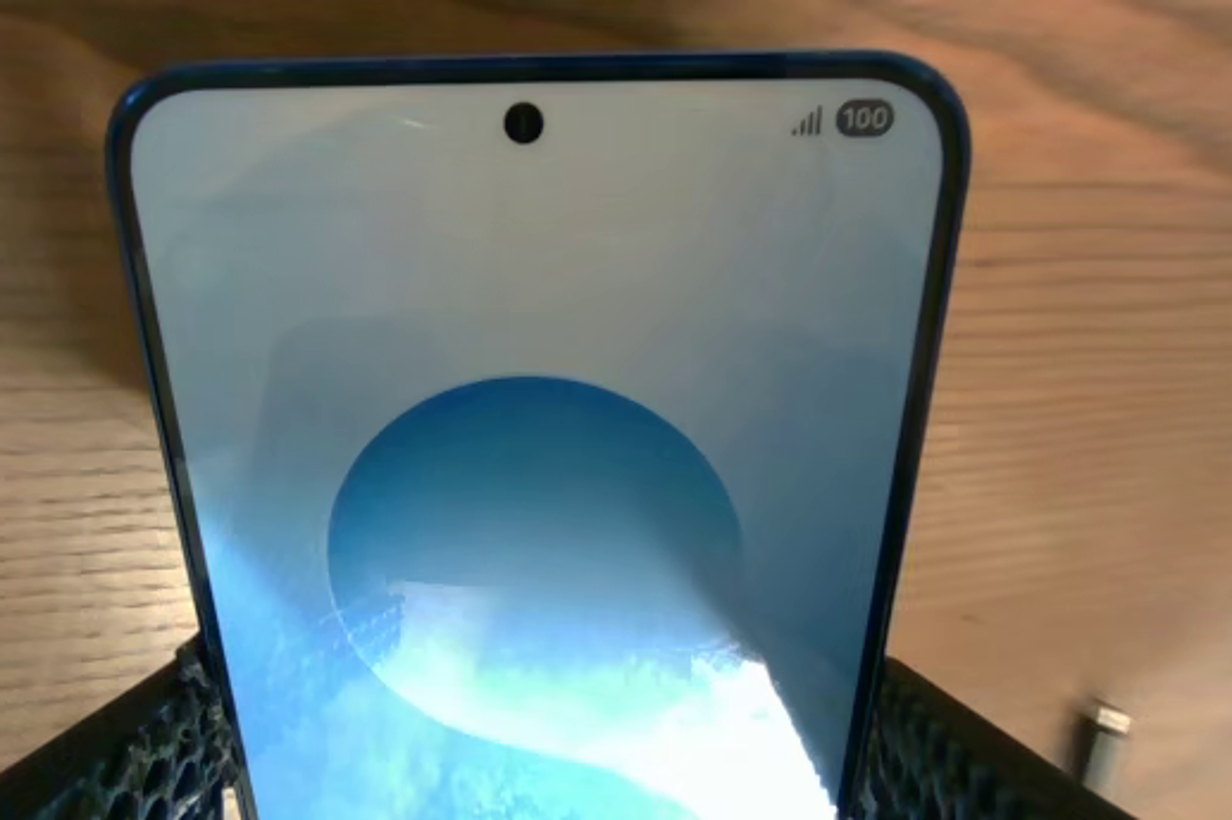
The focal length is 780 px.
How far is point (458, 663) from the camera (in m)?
0.088
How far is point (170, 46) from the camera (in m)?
0.098
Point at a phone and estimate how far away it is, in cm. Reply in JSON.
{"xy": [542, 284], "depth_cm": 7.4}
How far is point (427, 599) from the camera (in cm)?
8.5
